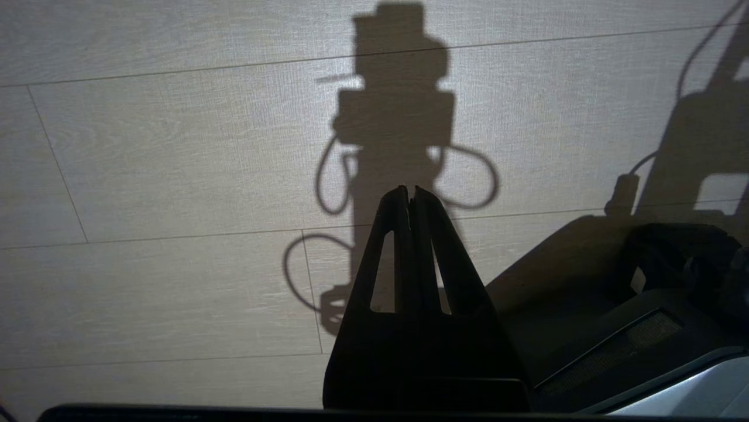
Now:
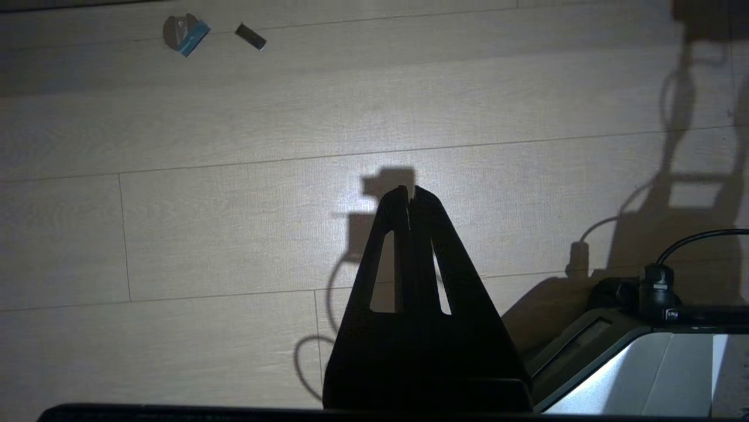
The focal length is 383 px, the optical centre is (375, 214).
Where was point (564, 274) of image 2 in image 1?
[602, 212]
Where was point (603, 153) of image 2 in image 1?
[688, 54]
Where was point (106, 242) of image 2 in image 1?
[38, 175]
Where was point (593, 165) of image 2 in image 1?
[670, 72]
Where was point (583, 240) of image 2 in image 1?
[633, 172]
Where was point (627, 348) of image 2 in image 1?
[705, 371]
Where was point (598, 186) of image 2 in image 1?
[670, 101]
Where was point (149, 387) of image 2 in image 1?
[131, 327]
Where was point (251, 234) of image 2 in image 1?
[217, 165]
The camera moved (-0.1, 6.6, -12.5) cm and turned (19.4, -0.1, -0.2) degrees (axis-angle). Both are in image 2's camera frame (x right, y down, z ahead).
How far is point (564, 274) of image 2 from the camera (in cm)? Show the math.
In image 1: (602, 212)
Lens distortion: small
With the camera's turn undone = (602, 212) rotated by (-19.4, 0.1, 0.2) degrees = (616, 348)
Disparity in y = 348 - 274 = 74 px
Pixels from centre = 348 - 214 = 134 px
Depth = (focal length * move down - pixels from centre * move ahead) / disparity = (383 * 6.6 - 134 * (-12.5)) / 74 = (2527.8 - (-1675)) / 74 = 4202.8 / 74 = 56.8 cm
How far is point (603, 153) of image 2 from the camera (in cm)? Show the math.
In image 1: (688, 54)
Lens distortion: small
With the camera's turn undone = (688, 54) rotated by (-19.4, 0.1, 0.2) degrees = (666, 193)
Disparity in x = 666 - 603 = 63 px
Pixels from centre = 666 - 375 = 291 px
Depth = (focal length * move right - pixels from centre * move ahead) / disparity = (383 * (-0.1) - 291 * (-12.5)) / 63 = (-38.3 - (-3637.5)) / 63 = 3599.2 / 63 = 57.1 cm
